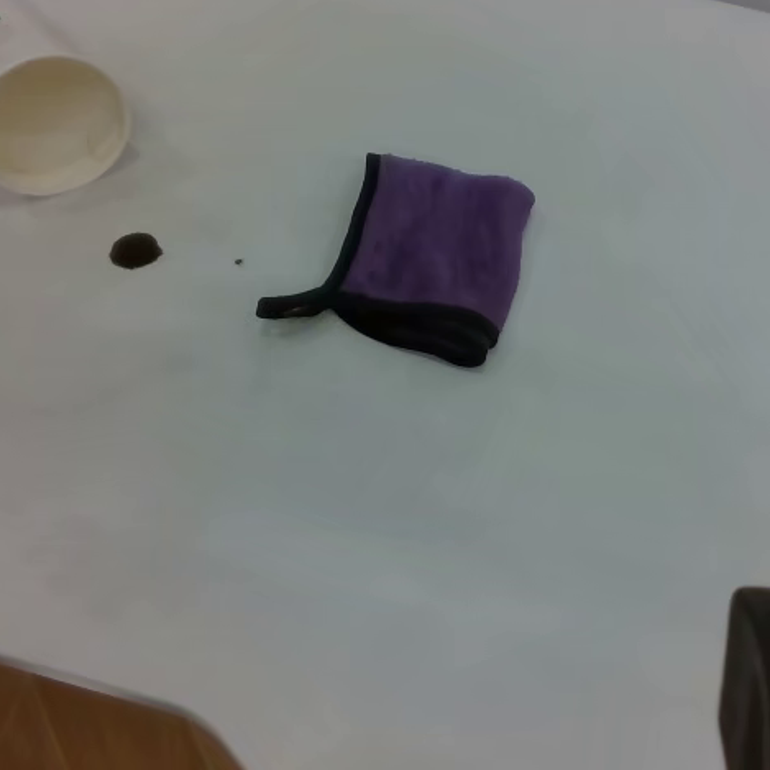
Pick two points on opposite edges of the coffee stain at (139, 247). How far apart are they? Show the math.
Actual size ≈ 2.9 cm
Endpoints: (111, 262), (157, 239)
Size in pixels = √((157 - 111)² + (262 - 239)²) = 51 px
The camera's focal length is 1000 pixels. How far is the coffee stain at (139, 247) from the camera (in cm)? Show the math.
Distance from the camera = focal length · actual size / size in pixels = 1000 · 2.9 / 51 = 56.9 cm
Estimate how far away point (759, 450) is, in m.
0.54
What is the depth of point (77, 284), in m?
0.56
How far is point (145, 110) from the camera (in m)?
0.63
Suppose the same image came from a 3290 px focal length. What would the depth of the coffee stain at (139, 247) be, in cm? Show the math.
Distance from the camera = focal length · actual size / size in pixels = 3290 · 2.9 / 51 = 187.1 cm
